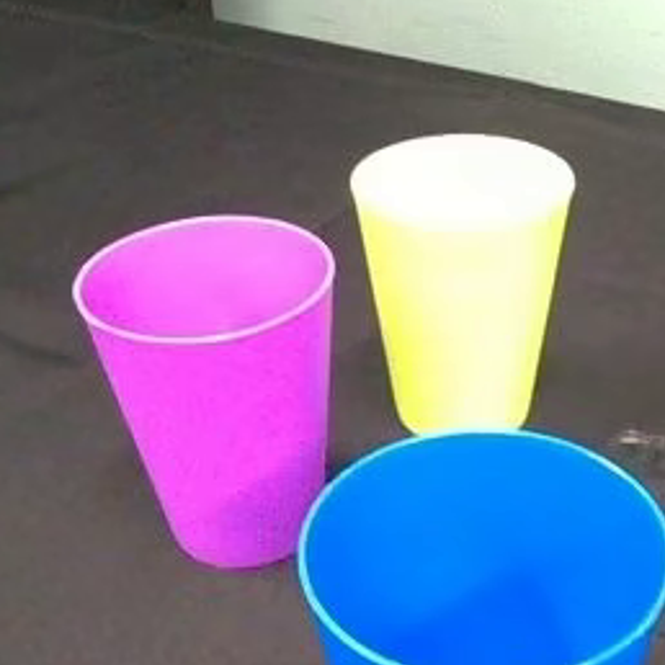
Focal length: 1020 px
> Determine whether the purple cup is wider than 30 millimetres. (yes/no)
Yes
> Can u tell how long the purple cup is
A rough figure will do. Spell it out.
Ninety-four millimetres
